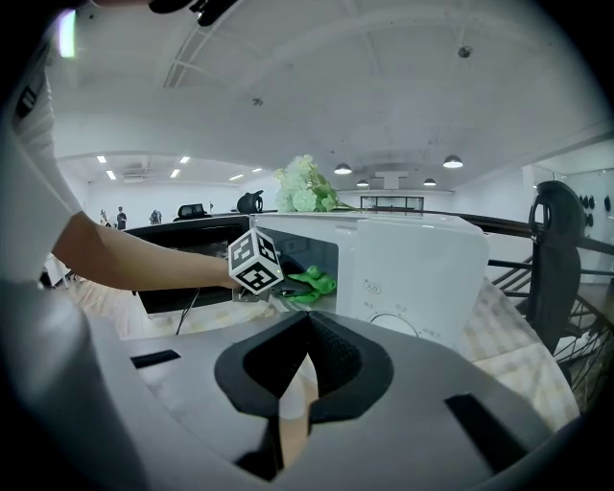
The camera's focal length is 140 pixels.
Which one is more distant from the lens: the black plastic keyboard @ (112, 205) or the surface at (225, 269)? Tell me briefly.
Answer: I can't find the black plastic keyboard in this picture.
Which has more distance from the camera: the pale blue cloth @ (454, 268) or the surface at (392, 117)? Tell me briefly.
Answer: I can't tell, because I don't see any pale blue cloth.
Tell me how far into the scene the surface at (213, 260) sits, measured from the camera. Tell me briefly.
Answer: The surface at (213, 260) sits about 0.8 feet away.
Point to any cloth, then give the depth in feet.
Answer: (316, 282), 1.1 feet
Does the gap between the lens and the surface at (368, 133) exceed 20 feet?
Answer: no
